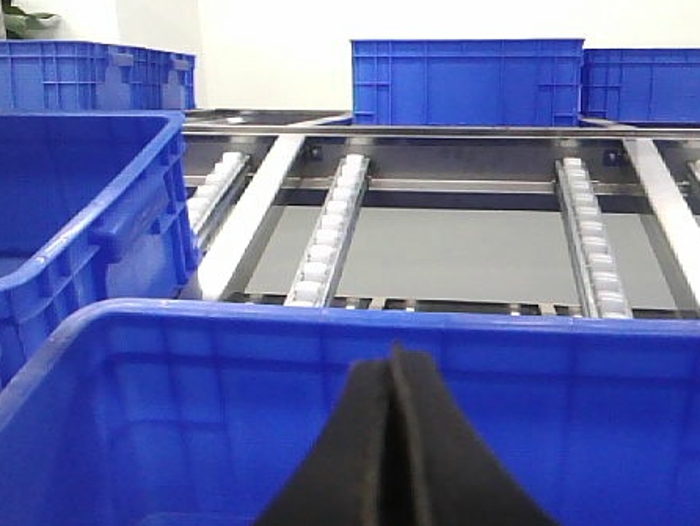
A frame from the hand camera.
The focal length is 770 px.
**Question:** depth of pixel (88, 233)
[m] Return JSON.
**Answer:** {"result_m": 0.568}

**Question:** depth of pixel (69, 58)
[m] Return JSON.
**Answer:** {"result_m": 1.494}

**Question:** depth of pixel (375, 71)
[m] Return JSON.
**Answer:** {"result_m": 1.438}

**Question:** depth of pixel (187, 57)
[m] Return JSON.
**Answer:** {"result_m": 2.038}

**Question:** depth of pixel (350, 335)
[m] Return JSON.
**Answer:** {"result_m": 0.440}

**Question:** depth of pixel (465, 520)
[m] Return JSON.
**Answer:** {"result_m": 0.074}

